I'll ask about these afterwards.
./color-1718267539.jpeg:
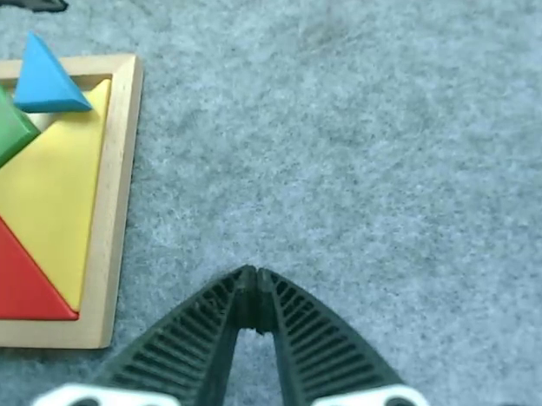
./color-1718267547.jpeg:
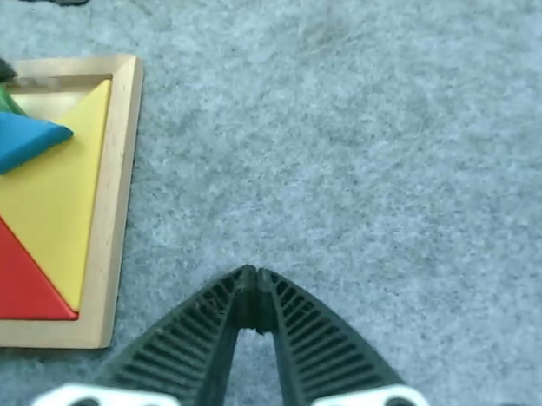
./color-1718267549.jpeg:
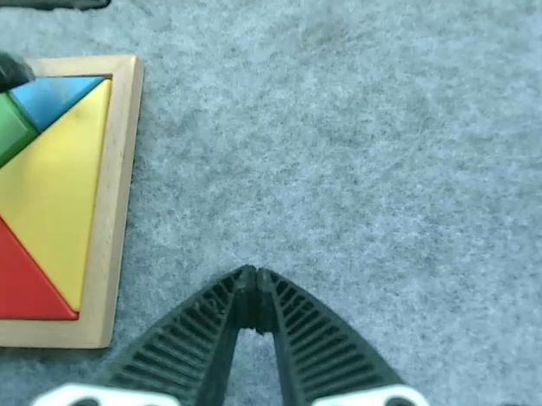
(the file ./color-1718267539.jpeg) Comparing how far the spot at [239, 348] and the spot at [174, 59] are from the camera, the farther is the spot at [174, 59].
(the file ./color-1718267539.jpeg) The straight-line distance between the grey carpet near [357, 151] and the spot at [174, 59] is 9.1 centimeters.
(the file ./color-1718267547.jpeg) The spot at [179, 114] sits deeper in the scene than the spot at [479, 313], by 3.4 centimeters.
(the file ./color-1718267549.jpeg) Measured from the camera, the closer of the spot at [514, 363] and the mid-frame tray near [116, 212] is the spot at [514, 363].
